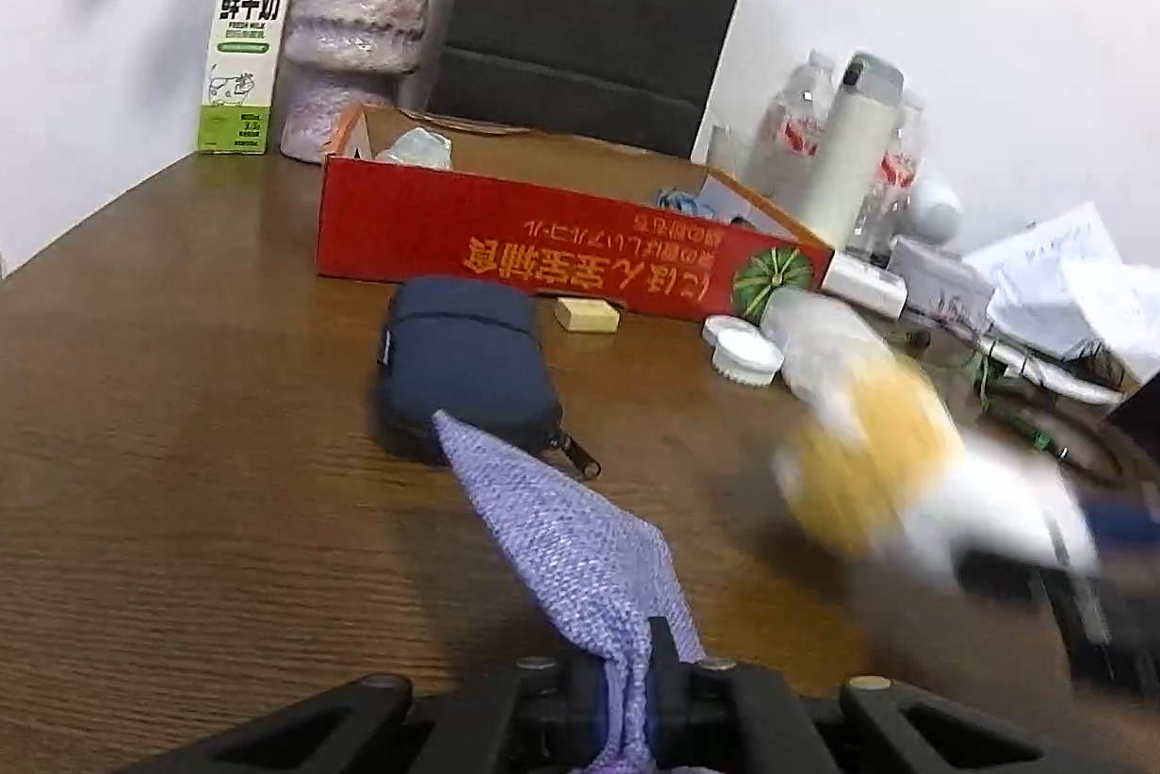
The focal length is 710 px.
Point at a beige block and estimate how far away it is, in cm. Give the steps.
Location: (589, 315)
Edges: (554, 314), (619, 318)
Span in the image = sqrt((619 - 554)^2 + (318 - 314)^2) = 65 px
Real span ≈ 3.7 cm
Depth = focal length * real span / span in the image = 710 * 3.7 / 65 = 40.4 cm
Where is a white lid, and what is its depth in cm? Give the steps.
Location: (743, 360)
Edges: (717, 341), (776, 371)
Span in the image = sqrt((776 - 717)^2 + (371 - 341)^2) = 66 px
Real span ≈ 3.8 cm
Depth = focal length * real span / span in the image = 710 * 3.8 / 66 = 40.9 cm
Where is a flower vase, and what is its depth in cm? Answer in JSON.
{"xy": [361, 25], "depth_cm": 50.6}
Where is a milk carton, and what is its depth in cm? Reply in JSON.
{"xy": [248, 40], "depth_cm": 50.6}
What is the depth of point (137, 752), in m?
0.133
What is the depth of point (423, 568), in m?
0.218
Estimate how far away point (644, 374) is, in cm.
37.6
